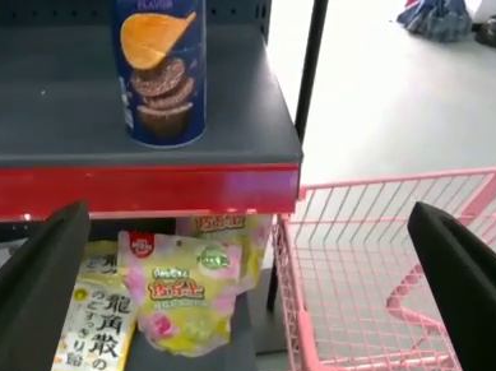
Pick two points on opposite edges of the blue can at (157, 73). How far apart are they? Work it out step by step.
Real span ~ 6.0 cm
Edges: (119, 73), (205, 73)
Apparent span = 205 - 119 = 86 px
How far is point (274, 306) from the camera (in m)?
1.251
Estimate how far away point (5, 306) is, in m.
0.082
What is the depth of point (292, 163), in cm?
32.1
